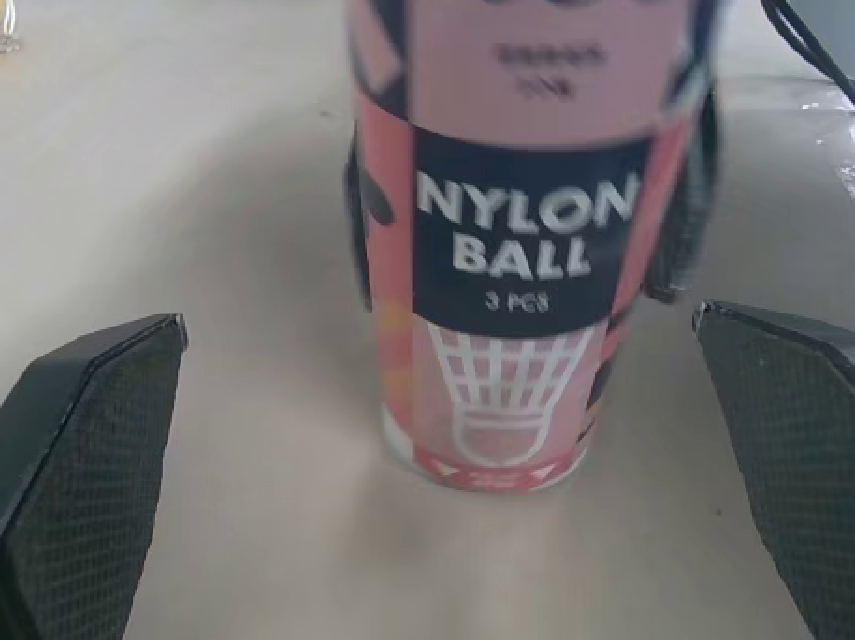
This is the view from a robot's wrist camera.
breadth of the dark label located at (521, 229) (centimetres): 3.5
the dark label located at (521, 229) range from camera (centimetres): 11.6
